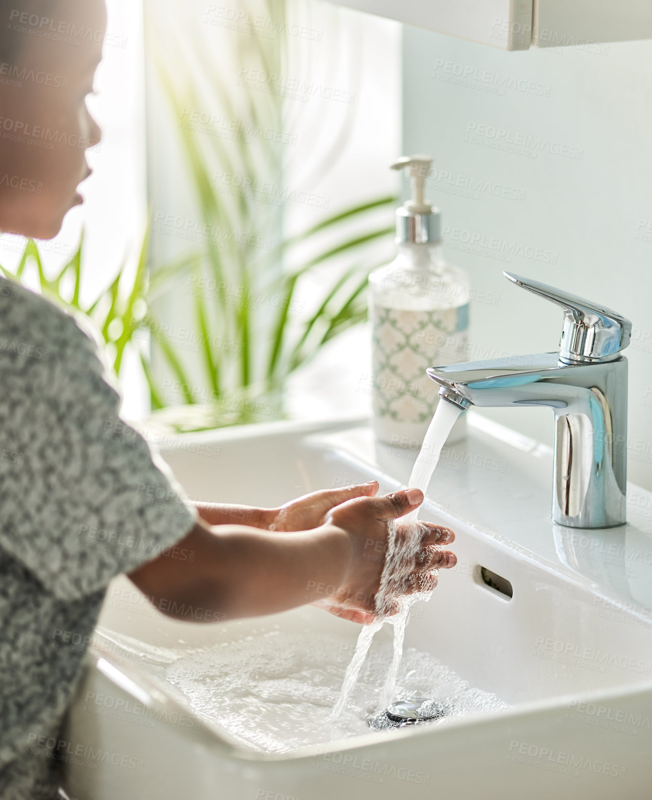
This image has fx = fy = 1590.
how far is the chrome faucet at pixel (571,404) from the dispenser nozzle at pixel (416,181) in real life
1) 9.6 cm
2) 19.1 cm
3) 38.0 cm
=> 2) 19.1 cm
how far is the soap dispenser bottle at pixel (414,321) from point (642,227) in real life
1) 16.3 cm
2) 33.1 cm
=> 1) 16.3 cm
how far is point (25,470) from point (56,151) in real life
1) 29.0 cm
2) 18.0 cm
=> 2) 18.0 cm
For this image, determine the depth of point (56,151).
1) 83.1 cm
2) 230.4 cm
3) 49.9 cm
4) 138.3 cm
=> 1) 83.1 cm
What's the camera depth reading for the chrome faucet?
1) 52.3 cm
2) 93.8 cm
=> 2) 93.8 cm
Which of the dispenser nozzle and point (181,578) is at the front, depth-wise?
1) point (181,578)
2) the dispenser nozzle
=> 1) point (181,578)
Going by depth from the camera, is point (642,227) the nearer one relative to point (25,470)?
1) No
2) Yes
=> 1) No
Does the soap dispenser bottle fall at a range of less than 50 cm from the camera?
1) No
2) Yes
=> 1) No
